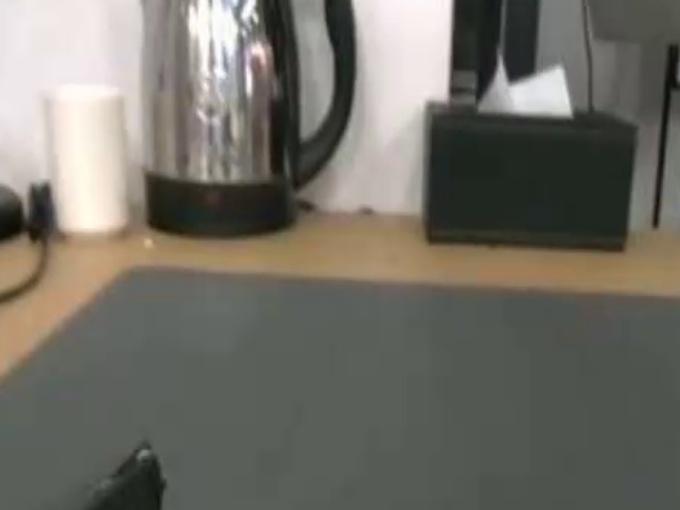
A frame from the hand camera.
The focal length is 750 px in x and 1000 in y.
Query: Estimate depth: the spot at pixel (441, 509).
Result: 312 mm
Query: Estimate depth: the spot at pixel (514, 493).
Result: 322 mm
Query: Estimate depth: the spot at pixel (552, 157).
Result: 711 mm
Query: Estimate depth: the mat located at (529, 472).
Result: 338 mm
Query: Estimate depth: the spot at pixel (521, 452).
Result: 357 mm
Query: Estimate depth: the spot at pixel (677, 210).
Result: 2756 mm
